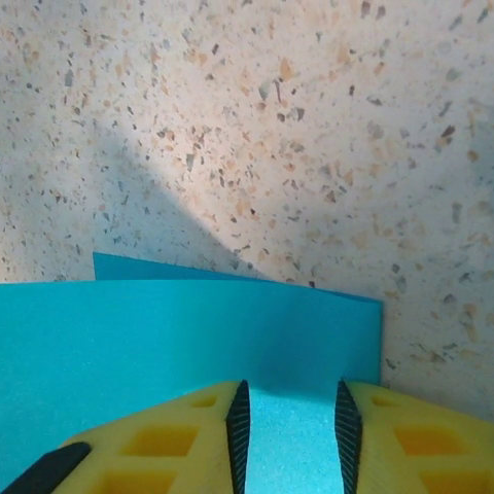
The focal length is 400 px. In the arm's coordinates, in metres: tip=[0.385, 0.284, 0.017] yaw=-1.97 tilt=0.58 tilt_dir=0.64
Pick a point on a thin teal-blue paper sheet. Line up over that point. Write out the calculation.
Thin teal-blue paper sheet: at (263, 339)
Spot straight below the gripper: (301, 393)
Offset right in the image: about -0.010 m
Offset up in the image: about 0.012 m
Image right, in the arm's axes = (cos(yaw), sin(yaw)) = (cos(-1.97), sin(-1.97)) = (-0.389, -0.921)
Image up, in the arm's axes = (-sin(yaw), cos(yaw)) = (0.921, -0.389)
Move = offset right * image right + offset up * image up = -0.010 * (-0.389, -0.921) + 0.012 * (0.921, -0.389) = (0.015, 0.005) m
Target = tip + move = (0.385, 0.284) + (0.015, 0.005) = (0.400, 0.289) m
Distance to move = sqrt(0.015^2 + 0.005^2) = 0.016 m
Lined up before moving (within 0.02 m)? 0.016 < 0.02, so yes
